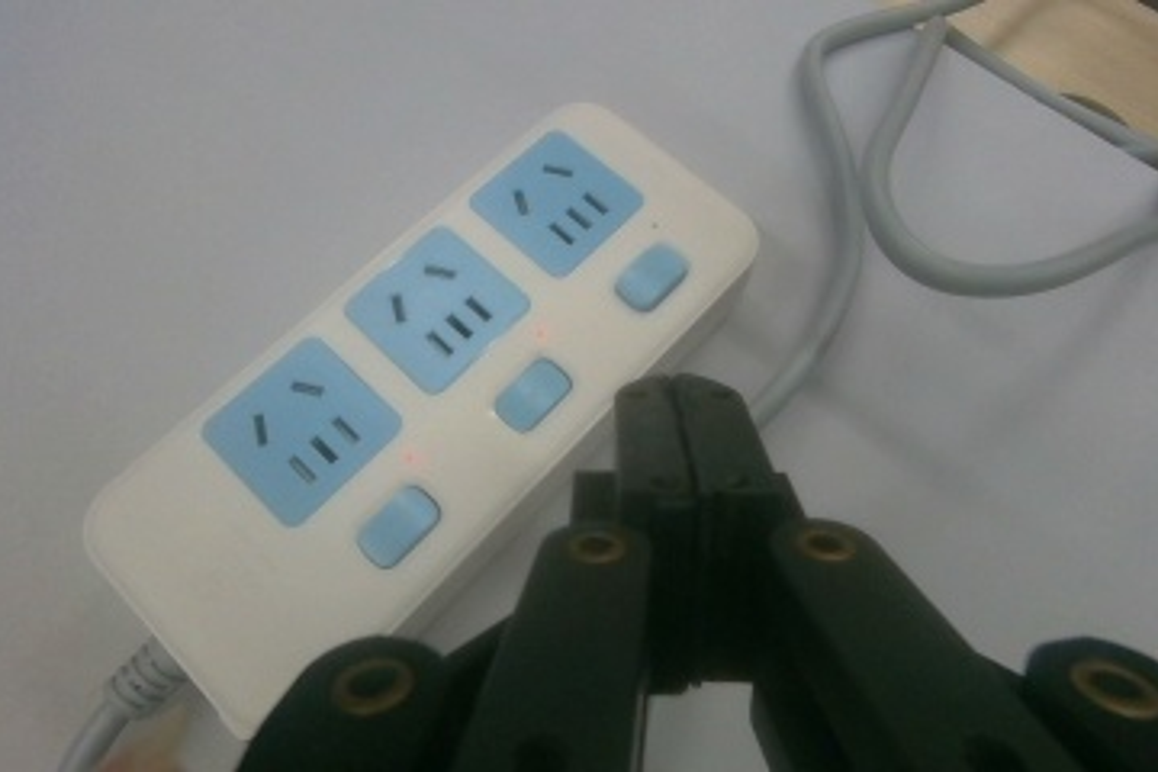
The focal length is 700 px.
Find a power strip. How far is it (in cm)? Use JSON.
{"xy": [416, 387], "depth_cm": 16.4}
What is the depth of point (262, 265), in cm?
20.5
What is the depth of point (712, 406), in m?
0.110
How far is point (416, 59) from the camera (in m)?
0.232
